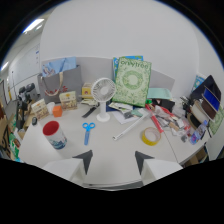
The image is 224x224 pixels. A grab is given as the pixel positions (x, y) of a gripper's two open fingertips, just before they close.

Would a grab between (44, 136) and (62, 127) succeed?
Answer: Yes

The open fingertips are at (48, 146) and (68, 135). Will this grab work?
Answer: No

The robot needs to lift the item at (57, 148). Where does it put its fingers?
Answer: [[44, 138], [61, 126]]

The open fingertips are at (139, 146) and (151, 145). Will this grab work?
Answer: No

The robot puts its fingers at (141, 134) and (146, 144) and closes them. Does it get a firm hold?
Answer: No

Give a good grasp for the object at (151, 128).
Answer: [[141, 131], [147, 135]]

